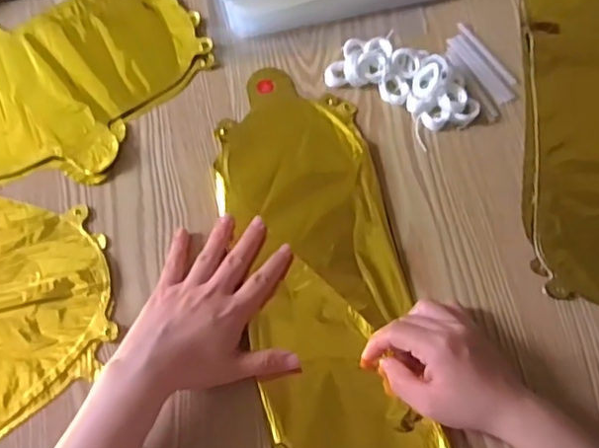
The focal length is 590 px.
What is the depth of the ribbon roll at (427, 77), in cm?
51.2
